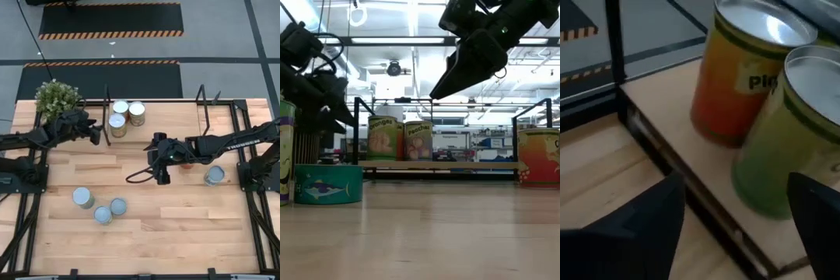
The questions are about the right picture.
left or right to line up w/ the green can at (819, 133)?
right
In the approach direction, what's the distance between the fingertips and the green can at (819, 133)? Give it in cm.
1.5
